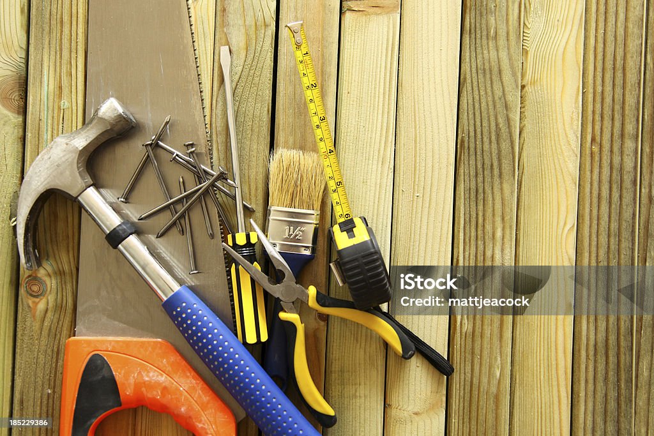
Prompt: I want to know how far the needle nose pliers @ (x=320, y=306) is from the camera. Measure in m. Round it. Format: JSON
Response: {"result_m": 0.56}

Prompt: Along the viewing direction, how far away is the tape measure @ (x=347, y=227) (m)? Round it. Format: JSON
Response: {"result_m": 0.56}

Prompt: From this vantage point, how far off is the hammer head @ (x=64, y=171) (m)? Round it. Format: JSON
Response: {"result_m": 0.56}

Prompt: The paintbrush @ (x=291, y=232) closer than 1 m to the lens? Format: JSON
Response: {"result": true}

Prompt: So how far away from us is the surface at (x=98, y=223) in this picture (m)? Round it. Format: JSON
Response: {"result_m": 0.56}

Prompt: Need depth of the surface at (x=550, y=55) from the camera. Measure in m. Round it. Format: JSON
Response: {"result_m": 0.60}

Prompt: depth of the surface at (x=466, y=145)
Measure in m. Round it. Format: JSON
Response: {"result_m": 0.60}

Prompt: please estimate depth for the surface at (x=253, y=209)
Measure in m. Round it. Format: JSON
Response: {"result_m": 0.59}

